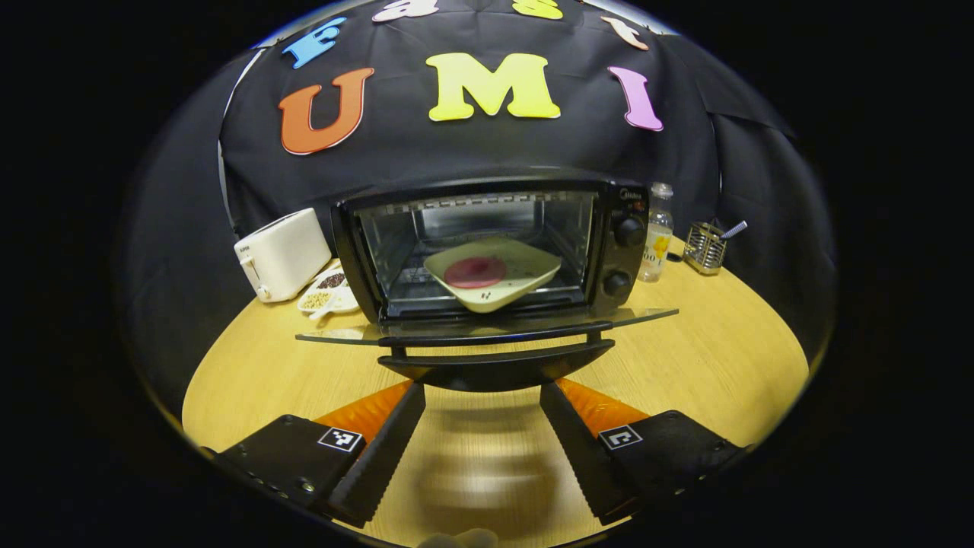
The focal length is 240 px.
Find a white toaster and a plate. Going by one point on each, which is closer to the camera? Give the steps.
White toaster: pixel (282, 253), depth: about 32.7 cm
Plate: pixel (533, 263), depth: about 28.5 cm
Compare the depths: 28.5 < 32.7
Closer to the camera: plate
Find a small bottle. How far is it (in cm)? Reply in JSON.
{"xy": [660, 219], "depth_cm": 28.7}
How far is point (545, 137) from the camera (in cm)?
49.0
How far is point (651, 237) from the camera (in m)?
0.302
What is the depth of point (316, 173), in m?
0.453
